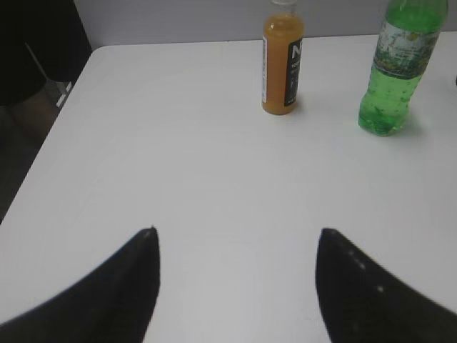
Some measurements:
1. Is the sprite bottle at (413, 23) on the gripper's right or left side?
right
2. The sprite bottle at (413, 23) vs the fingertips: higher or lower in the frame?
higher
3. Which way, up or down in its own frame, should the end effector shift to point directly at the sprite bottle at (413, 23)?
up
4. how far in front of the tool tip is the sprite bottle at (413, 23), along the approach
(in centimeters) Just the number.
27.0
